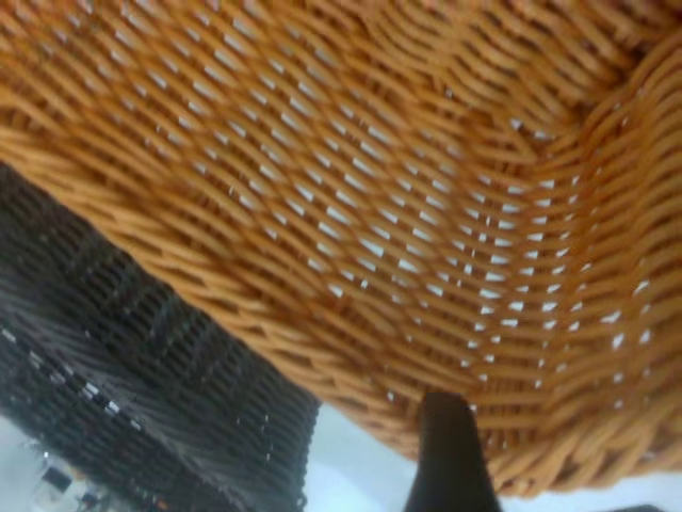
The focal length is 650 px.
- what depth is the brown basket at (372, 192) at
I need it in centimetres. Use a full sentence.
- The picture puts the brown basket at (372, 192) at a depth of 19.5 cm.
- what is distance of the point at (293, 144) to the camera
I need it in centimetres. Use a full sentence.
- From where the picture was taken, the point at (293, 144) is about 19.3 cm away.
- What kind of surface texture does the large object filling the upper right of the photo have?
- Woven, with small gaps
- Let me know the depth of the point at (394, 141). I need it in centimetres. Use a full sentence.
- Measured from the camera, the point at (394, 141) is 20.0 cm away.
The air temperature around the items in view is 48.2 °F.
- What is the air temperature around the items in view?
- The air temperature around the items is 48.2 °F.
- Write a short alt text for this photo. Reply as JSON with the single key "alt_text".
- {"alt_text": "Close-up of a brown wicker basket beside a black woven one, over a pale surface"}
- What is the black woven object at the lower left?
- A wicker-style basket
